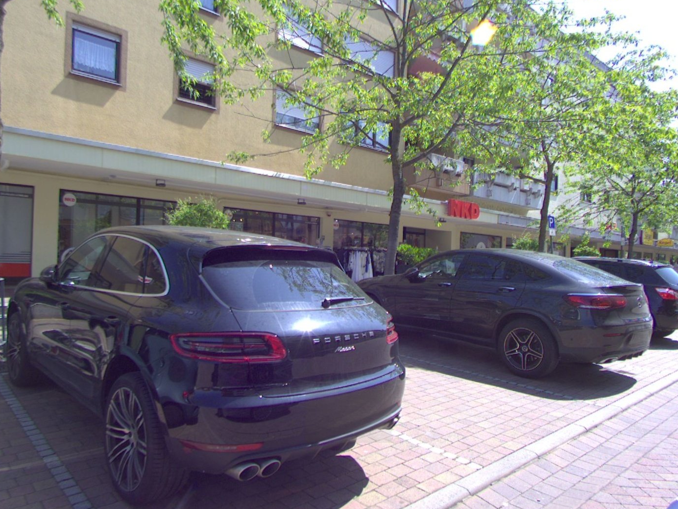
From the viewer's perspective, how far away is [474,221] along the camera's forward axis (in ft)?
71.8

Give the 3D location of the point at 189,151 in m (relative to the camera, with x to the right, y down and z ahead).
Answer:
(-4.22, -2.81, 13.50)

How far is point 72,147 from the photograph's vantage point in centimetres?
949

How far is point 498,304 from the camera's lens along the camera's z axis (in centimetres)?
670

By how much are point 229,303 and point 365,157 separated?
15.8 metres

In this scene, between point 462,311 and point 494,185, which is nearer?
point 462,311

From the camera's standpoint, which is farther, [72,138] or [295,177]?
[295,177]

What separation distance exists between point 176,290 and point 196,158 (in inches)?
455

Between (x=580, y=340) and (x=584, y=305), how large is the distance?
405 mm

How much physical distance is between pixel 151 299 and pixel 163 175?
342 inches

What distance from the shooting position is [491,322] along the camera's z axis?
6.83 metres

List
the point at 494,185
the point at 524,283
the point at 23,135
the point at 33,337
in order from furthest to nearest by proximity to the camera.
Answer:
the point at 494,185, the point at 23,135, the point at 524,283, the point at 33,337

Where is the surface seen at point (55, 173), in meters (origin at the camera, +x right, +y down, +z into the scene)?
(-6.73, -1.86, 11.08)

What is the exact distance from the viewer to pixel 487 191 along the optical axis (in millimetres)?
22933

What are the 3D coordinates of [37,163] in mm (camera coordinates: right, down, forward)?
(-6474, -1878, 9976)

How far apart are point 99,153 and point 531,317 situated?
8.68 m

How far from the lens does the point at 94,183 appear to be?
11716 mm

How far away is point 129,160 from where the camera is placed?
10297 mm

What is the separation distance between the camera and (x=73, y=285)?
4.08 metres

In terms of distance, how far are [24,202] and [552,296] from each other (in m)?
11.1

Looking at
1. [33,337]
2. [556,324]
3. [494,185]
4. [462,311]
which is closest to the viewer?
[33,337]

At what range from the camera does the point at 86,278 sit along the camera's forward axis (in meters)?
3.82

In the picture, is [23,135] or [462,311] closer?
[462,311]
